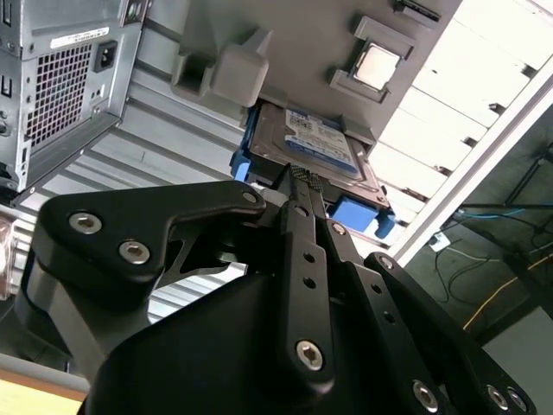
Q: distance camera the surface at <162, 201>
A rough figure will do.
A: Depth: 9 cm.
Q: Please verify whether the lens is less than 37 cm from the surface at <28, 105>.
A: yes
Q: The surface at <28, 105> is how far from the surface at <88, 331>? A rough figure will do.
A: approx 19 cm
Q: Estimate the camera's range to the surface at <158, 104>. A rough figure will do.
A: That's 36 cm.
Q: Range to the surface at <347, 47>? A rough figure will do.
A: Roughly 31 cm from the viewpoint.
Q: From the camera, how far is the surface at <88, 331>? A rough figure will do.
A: 6 cm or so.
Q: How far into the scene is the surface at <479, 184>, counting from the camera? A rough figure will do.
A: It's roughly 130 cm from the lens.
